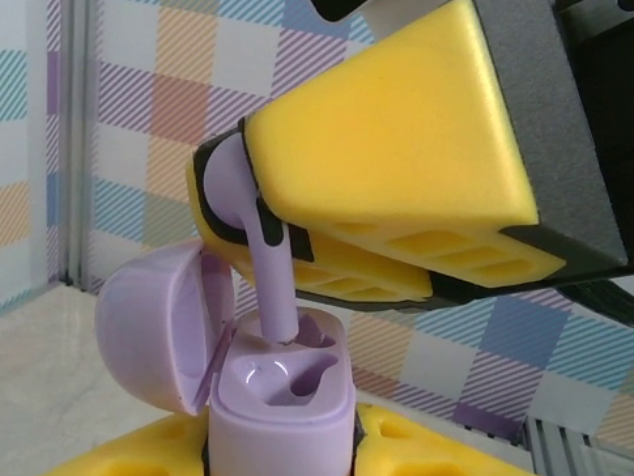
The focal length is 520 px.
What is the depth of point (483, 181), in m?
0.071
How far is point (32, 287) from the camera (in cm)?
80.3
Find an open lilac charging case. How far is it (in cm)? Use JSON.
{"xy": [280, 421], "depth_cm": 6.2}
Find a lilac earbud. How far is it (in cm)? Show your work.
Position in the image: (272, 283)
Endpoints: (218, 146), (297, 334)
Size in pixels = √((297 − 218)² + (334 − 146)²) = 204 px
True size ≈ 3.2 cm
Distance from the camera = focal length × true size / size in pixels = 520 × 3.2 / 204 = 8.2 cm
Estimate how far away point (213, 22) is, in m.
0.677
